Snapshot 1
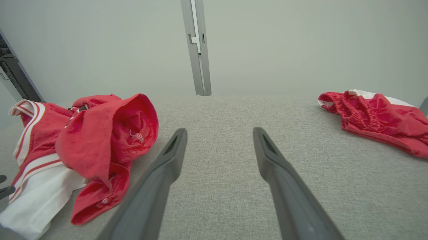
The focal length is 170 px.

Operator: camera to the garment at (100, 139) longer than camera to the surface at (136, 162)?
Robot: No.
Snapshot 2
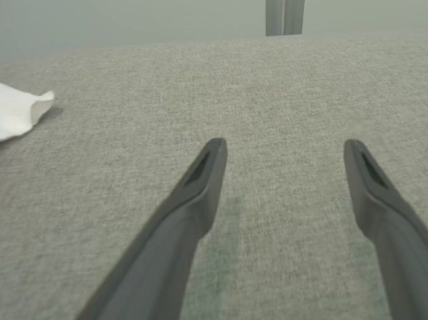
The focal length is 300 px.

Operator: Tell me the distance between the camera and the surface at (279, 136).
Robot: 14.6 cm.
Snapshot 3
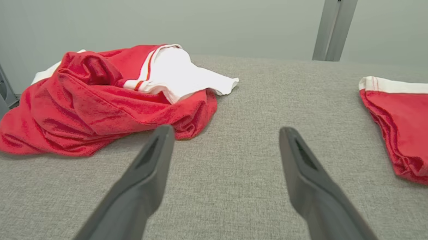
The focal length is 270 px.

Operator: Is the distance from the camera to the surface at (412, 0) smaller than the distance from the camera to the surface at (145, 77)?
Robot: No.
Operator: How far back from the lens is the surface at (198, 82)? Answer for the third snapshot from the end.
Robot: 76.3 cm.
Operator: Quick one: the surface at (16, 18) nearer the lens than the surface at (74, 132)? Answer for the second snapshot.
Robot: No.
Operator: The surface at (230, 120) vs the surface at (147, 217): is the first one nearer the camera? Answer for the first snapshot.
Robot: No.
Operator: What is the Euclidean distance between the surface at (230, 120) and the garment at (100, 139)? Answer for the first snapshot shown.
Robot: 22.0 cm.
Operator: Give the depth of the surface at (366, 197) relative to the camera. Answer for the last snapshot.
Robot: 20.1 cm.
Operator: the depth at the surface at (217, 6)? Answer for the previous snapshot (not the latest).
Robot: 52.1 cm.
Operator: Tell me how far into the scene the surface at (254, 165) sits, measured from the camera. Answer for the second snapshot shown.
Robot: 13.3 cm.
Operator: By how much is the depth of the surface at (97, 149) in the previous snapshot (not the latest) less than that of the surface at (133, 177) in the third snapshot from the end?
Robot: 7.4 cm.
